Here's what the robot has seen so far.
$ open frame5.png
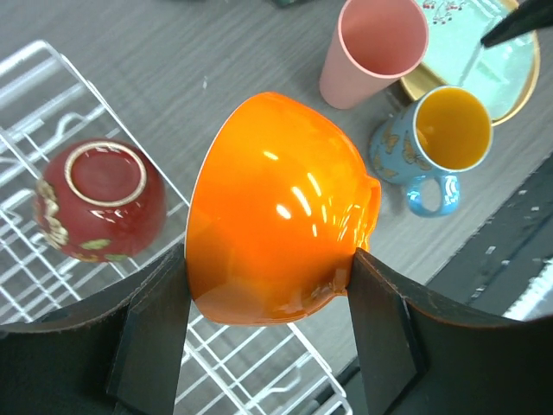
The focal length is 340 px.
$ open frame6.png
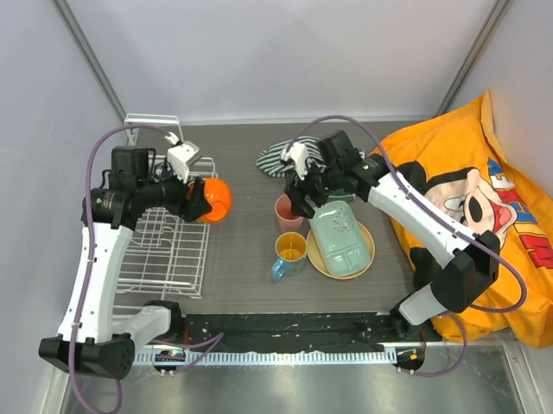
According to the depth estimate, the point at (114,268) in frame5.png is 390 millimeters from the camera.
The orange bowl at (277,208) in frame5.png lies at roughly 123 millimeters from the camera.
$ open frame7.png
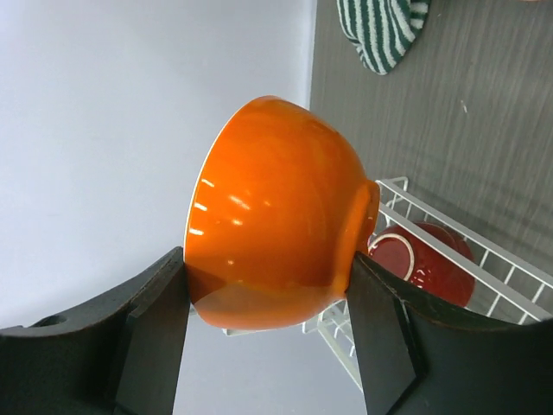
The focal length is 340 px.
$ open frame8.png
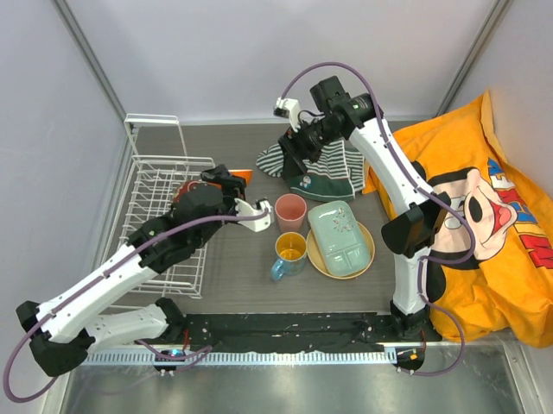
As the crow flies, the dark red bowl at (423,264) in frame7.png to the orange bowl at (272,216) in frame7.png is 241 millimeters.
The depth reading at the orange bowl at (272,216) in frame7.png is 122 millimeters.
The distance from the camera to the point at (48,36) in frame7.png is 472 millimeters.
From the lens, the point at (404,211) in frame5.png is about 437 millimeters away.
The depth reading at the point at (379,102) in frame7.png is 488 millimeters.
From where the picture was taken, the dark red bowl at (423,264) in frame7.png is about 314 millimeters away.
